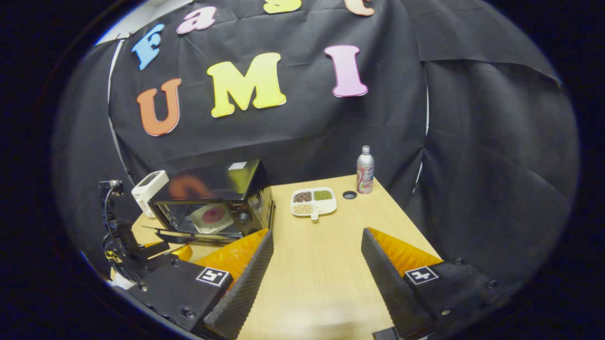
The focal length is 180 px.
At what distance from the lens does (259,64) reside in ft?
2.06

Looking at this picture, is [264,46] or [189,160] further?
[189,160]

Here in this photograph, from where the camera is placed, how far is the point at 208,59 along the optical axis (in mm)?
577

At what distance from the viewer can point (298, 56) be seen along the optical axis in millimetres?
622

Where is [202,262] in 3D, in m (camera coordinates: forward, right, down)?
(0.087, -0.067, 0.069)

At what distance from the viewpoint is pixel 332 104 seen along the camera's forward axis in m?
0.71

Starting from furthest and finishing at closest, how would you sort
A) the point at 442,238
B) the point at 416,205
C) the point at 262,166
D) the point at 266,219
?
1. the point at 416,205
2. the point at 442,238
3. the point at 262,166
4. the point at 266,219

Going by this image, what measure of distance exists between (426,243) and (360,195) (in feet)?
1.05

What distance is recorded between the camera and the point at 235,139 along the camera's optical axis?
74.9 centimetres

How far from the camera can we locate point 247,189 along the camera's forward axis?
39.4 cm

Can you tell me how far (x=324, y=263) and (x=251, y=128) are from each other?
65.4cm

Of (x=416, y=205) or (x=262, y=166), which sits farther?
(x=416, y=205)

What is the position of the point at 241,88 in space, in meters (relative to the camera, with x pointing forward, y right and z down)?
(0.664, -0.277, -0.404)

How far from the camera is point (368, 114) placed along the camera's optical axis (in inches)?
28.63

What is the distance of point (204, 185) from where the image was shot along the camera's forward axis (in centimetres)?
43.2

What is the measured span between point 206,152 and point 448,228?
1285 millimetres

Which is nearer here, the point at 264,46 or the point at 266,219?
the point at 266,219

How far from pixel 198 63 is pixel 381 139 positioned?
0.98 meters

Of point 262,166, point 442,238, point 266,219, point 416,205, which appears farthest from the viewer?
point 416,205

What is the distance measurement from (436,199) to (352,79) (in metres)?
0.81

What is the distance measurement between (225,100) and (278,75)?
0.26 metres

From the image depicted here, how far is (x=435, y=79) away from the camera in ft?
1.81

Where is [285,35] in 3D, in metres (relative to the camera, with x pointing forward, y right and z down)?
(0.575, -0.092, -0.698)
